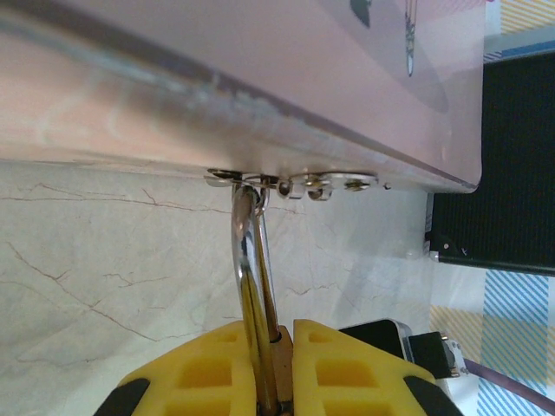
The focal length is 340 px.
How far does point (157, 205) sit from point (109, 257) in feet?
0.080

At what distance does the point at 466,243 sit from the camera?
18.52 inches

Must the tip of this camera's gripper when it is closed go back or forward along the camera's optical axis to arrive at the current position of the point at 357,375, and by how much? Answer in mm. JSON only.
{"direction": "back", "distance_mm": 24}

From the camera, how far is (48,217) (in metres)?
0.095

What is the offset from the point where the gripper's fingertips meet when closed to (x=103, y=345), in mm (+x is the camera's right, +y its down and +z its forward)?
(-56, 9, 17)

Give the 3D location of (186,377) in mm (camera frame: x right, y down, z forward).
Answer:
(-18, 34, 69)

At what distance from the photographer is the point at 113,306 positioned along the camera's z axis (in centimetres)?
11.2

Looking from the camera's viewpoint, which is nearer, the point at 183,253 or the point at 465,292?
the point at 183,253

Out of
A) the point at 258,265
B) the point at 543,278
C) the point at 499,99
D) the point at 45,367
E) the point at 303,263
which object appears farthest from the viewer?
the point at 543,278

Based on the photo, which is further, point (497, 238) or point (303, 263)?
point (497, 238)

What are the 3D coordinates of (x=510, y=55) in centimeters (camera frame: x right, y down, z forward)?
(45.3, -29.4, 64.2)

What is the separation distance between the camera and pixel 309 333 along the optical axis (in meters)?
0.080

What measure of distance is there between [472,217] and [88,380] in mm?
499

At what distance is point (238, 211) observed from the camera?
0.221ft

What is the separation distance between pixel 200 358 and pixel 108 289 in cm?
5.6

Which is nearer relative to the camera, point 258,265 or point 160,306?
point 258,265

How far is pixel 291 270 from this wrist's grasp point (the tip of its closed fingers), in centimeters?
11.0

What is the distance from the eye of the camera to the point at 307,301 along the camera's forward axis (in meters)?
0.220

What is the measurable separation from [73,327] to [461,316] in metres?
0.657

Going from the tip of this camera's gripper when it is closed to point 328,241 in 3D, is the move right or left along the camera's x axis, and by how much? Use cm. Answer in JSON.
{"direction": "right", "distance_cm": 3.8}

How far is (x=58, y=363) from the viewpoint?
0.323 ft

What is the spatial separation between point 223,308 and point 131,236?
0.059 metres

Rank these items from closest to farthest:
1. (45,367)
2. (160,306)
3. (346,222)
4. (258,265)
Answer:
(258,265) < (45,367) < (160,306) < (346,222)

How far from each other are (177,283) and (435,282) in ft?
2.045

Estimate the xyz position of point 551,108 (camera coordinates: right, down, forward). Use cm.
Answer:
(36.2, -13.1, 43.8)

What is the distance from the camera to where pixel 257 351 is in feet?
0.226

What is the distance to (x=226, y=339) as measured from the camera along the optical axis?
7.8 centimetres
